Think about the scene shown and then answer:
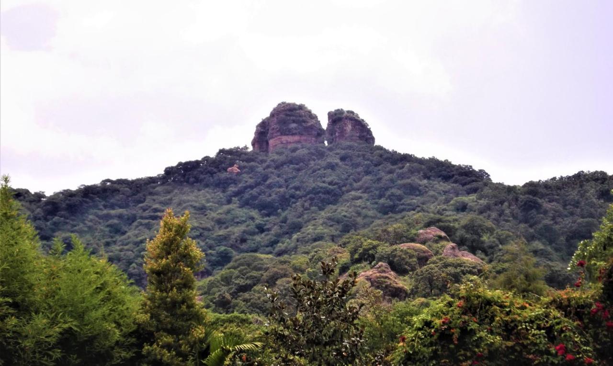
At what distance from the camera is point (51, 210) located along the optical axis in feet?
174

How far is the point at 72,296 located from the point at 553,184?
43.4m

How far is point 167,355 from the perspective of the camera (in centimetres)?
1159

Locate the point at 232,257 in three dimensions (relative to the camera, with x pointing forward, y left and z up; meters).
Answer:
(47.00, 6.35, -6.40)

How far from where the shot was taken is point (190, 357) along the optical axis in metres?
11.7

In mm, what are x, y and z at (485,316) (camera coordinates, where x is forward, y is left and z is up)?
(7664, -2489, -1856)

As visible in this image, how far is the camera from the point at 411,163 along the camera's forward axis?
209 feet

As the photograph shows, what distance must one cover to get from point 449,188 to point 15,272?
49449mm

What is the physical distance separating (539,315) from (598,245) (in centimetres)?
224

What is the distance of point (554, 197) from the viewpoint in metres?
43.7

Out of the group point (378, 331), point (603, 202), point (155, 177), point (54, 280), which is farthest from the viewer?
point (155, 177)

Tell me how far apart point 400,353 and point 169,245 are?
22.4 feet

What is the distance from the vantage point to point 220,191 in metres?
63.9

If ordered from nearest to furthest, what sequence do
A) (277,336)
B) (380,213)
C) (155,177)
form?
(277,336)
(380,213)
(155,177)

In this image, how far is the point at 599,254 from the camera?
8727mm

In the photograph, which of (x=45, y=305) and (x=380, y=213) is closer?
(x=45, y=305)

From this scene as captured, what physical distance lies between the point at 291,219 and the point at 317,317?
47984 millimetres

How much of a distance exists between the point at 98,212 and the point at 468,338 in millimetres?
53300

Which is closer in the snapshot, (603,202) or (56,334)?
(56,334)

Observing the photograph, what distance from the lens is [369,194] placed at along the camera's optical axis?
58.2 m

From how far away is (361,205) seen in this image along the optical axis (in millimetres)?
54094

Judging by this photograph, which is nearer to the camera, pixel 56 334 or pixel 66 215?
pixel 56 334

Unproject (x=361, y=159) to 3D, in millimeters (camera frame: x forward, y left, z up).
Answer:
(68875, -6857, 2905)
